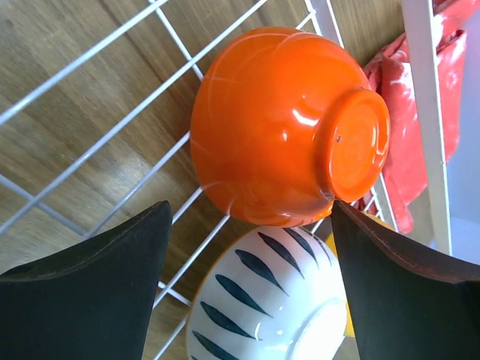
Along the tool axis, the dish rack near column 314, row 0 sits beyond the tool tip by 110 mm.
Horizontally, the dish rack near column 314, row 0 is offset from the gripper to the right.
Relative to my fingers, the glossy red-orange round bowl near column 290, row 125 is on my right.
The arm's lateral step to align the jaws with the white bowl near column 270, row 299 is 10 mm to the right.
Depth-wise, along the approach, the glossy red-orange round bowl near column 290, row 125 lies in front of the fingers by 15 mm.
